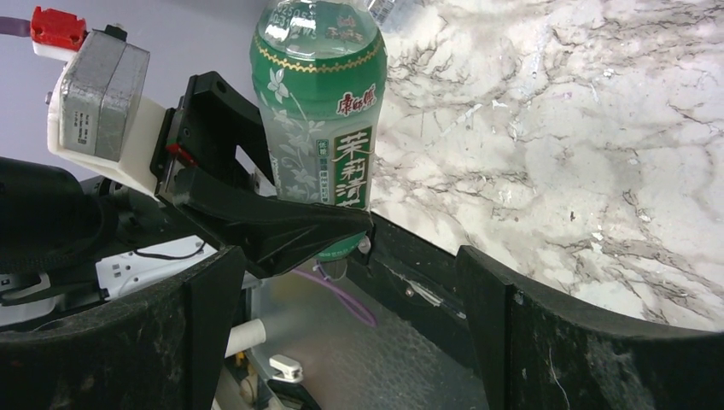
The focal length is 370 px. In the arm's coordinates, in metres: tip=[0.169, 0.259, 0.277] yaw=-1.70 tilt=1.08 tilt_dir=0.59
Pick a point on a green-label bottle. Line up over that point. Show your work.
Green-label bottle: at (318, 43)
Where the gripper would land: (595, 197)
Gap right in the image: about -0.022 m
Gap up in the image: about 0.086 m
Image right, in the arm's axes = (cos(yaw), sin(yaw)) = (cos(-1.70), sin(-1.70)) = (-0.129, -0.992)
Image up, in the arm's axes = (-sin(yaw), cos(yaw)) = (0.992, -0.129)
Move = gap right * image right + gap up * image up = -0.022 * (-0.129, -0.992) + 0.086 * (0.992, -0.129) = (0.088, 0.011) m
Target = tip + move = (0.169, 0.259) + (0.088, 0.011) = (0.257, 0.270) m
Length of the move = sqrt(0.088^2 + 0.011^2) = 0.089 m
Lined up to begin with (within 0.02 m)? 0.089 >= 0.02, so no
